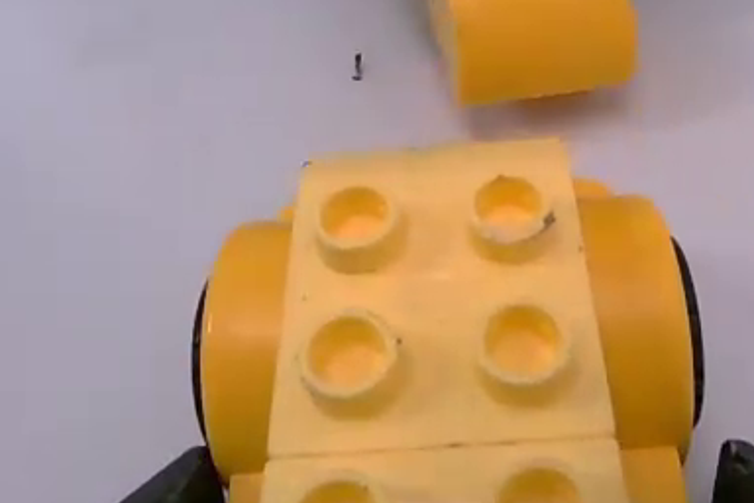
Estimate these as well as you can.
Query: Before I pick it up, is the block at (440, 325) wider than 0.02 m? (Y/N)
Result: Y.
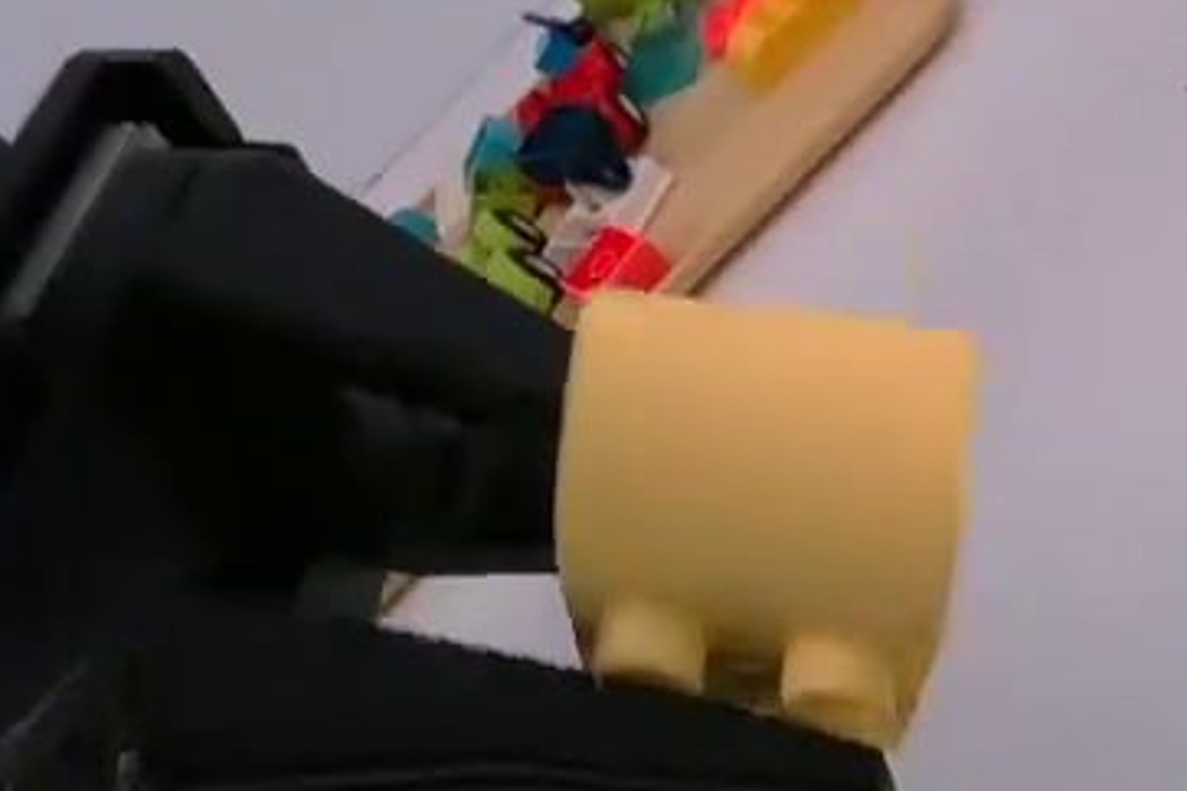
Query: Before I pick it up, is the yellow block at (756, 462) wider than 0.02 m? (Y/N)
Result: Y.
